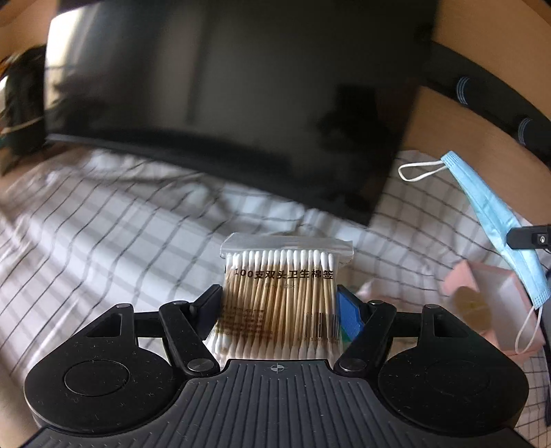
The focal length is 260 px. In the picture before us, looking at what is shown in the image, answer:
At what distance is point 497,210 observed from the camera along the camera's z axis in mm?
164

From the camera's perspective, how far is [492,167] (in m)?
0.36

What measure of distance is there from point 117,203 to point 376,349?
40.7cm

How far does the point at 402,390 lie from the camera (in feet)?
0.16

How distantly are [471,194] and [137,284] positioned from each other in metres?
0.38

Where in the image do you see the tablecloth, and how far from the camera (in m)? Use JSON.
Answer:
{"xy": [120, 234], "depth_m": 0.321}

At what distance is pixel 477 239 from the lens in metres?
0.41

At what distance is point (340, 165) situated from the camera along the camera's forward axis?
0.33m

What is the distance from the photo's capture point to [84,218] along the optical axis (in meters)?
0.33

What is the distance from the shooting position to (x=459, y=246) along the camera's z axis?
429mm

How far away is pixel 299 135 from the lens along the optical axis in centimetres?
32.3

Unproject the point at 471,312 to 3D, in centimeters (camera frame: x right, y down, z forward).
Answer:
(25.3, 10.9, 24.9)

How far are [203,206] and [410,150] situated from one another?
1.249 feet

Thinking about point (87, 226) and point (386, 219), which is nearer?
point (87, 226)

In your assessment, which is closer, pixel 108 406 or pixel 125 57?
pixel 108 406

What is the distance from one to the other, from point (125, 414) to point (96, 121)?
516mm

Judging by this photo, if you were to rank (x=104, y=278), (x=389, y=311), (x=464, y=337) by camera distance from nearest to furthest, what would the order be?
1. (x=464, y=337)
2. (x=389, y=311)
3. (x=104, y=278)

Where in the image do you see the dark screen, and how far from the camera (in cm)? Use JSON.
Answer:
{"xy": [224, 104], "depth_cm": 32.2}

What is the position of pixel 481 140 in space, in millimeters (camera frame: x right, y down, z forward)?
(378, -161, 343)
